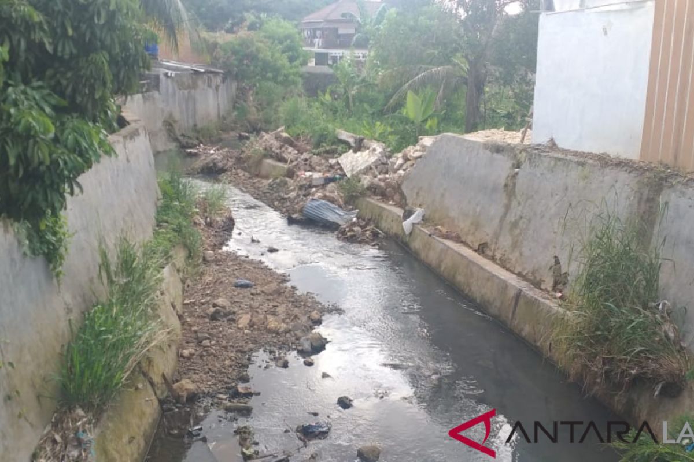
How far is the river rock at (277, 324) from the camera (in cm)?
711.3
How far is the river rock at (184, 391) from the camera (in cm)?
551.6
